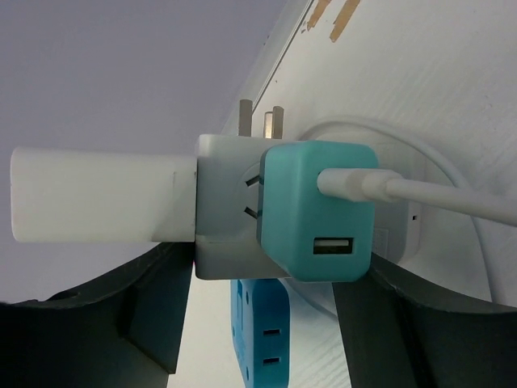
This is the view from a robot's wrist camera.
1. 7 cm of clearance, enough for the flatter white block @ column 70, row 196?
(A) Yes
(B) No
A
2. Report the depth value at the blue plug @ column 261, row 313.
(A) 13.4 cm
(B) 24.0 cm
A
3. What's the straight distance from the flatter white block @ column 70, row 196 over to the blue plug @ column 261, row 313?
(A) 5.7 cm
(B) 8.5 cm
B
